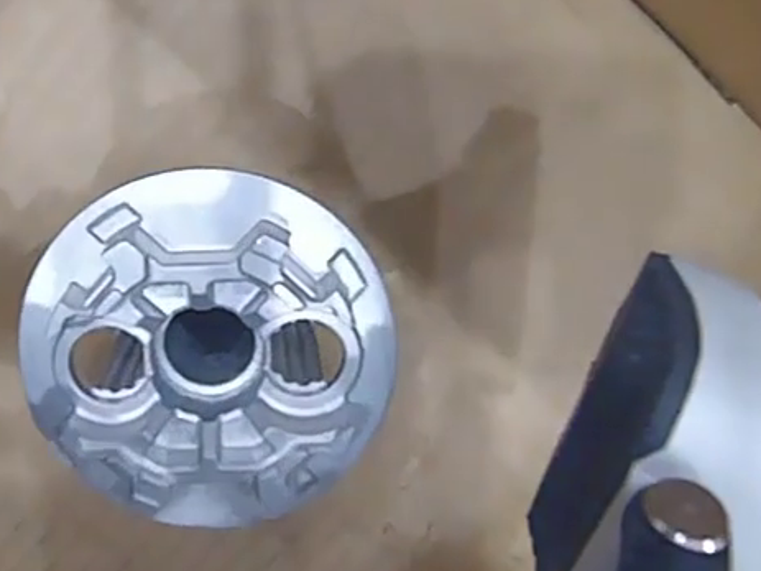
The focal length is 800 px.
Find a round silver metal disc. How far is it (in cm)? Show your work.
Pixel: (202, 333)
Edges: (20, 348), (395, 348)
Apparent span = 395 - 20 = 375 px
True span ~ 5.5 cm
Distance from the camera = focal length * true span / apparent span = 800 * 5.5 / 375 = 11.7 cm
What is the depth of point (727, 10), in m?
0.136
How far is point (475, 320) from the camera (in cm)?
17.9
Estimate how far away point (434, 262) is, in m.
0.176
